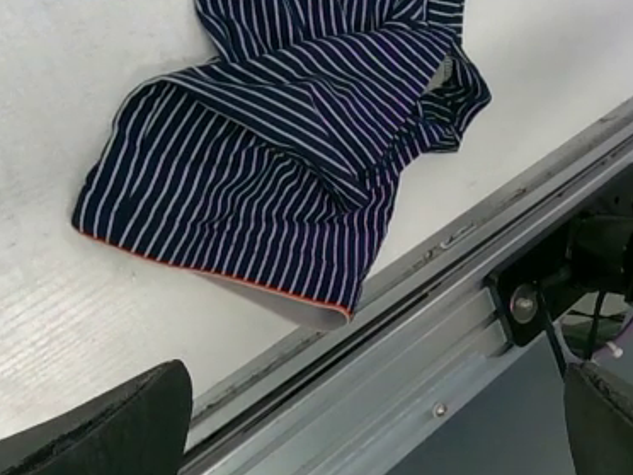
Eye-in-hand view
How far forward must the end effector still travel before its fingertips come level with the garment at (252,164)? 195 millimetres
Left of the end effector or right of it, where's the garment at (252,164)? left
